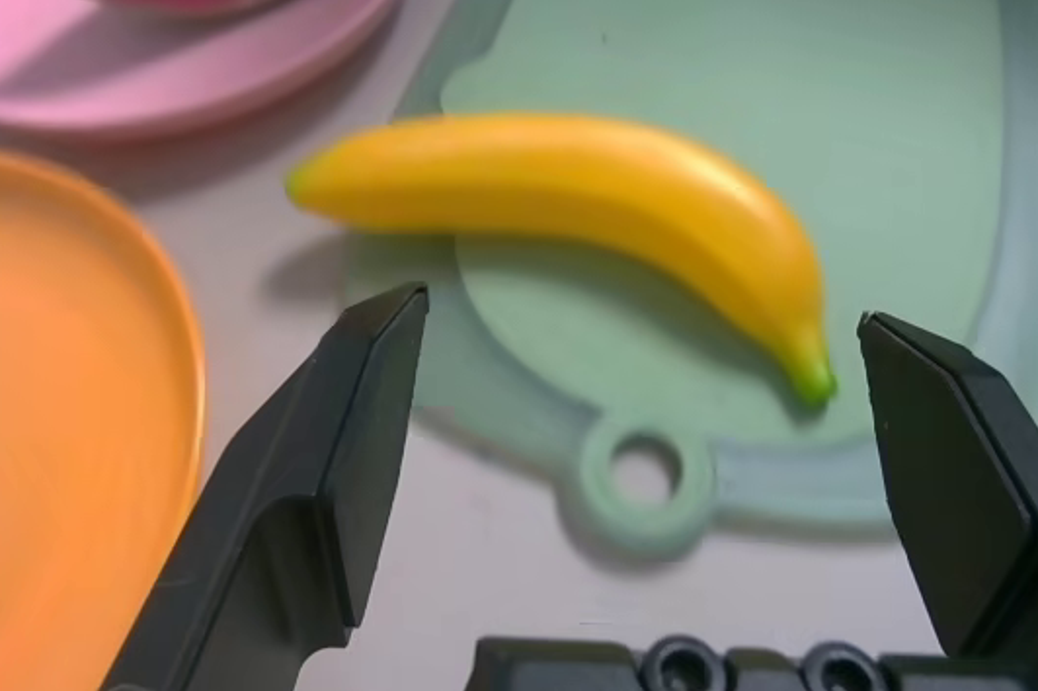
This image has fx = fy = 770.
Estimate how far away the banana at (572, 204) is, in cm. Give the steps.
True span ≈ 13.1 cm
Opposite edges: (378, 128), (823, 302)
Span in the image = √((823 - 378)² + (302 - 128)²) = 478 px
Depth = focal length · true span / span in the image = 770 · 13.1 / 478 = 21.1 cm
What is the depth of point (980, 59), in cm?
27.9
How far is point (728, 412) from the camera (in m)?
0.207
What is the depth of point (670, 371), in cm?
21.2
